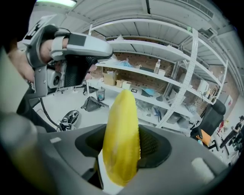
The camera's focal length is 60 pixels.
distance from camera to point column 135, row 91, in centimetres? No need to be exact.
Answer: About 106 cm
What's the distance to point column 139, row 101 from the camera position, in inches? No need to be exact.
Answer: About 55 in
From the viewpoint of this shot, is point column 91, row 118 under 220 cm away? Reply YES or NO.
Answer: YES
